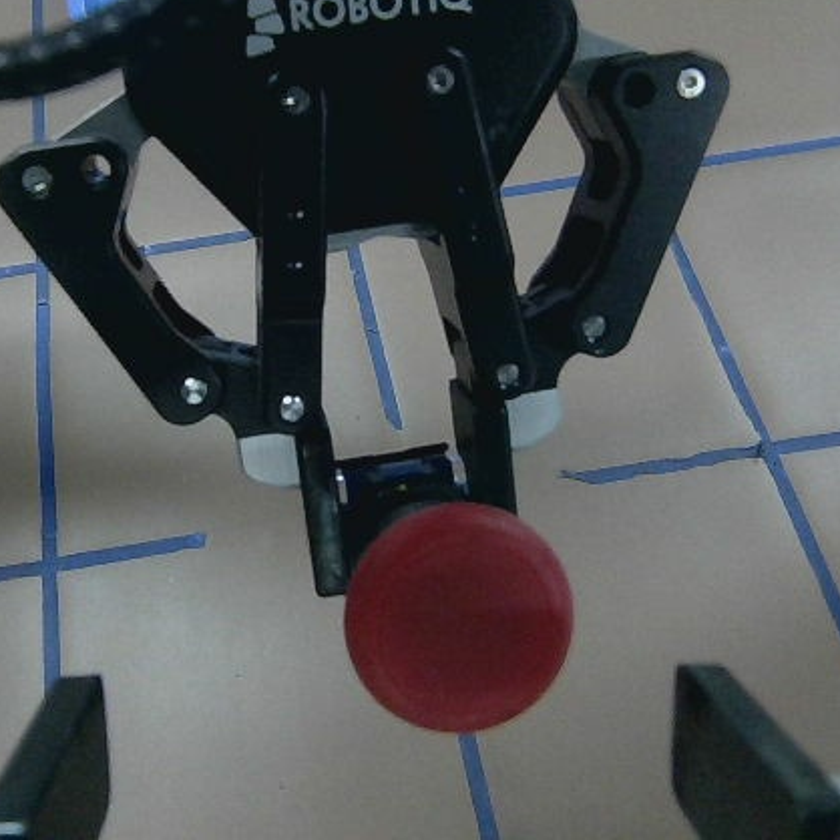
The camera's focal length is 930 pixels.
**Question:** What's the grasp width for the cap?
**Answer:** ~40 mm

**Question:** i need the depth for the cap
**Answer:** ~163 mm

